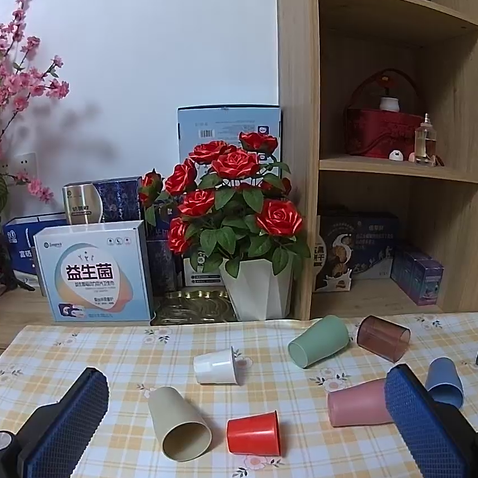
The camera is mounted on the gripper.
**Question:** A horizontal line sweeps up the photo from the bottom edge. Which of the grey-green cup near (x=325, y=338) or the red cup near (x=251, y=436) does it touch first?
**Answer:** the red cup

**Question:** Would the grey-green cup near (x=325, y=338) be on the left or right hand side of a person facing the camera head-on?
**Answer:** left

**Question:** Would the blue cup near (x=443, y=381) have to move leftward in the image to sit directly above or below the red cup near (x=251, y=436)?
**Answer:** yes

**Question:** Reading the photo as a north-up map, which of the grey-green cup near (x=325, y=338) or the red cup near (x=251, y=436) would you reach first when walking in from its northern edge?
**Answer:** the grey-green cup

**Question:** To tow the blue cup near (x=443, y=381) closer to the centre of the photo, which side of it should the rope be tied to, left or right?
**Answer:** left

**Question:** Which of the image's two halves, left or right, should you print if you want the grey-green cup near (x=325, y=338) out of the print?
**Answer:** left

